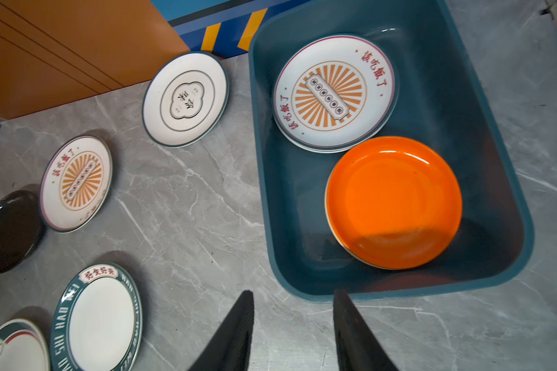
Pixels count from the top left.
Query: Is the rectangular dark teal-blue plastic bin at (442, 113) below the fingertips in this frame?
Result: No.
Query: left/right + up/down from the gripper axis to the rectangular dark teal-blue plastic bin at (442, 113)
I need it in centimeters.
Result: The alignment correction needed for the rectangular dark teal-blue plastic bin at (442, 113) in gripper coordinates is 19.0 centimeters right and 4.1 centimeters up.
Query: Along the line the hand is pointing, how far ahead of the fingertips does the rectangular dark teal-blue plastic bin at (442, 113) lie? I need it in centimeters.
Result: Around 21.8 centimeters forward.
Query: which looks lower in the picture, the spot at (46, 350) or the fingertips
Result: The spot at (46, 350) is lower in the picture.
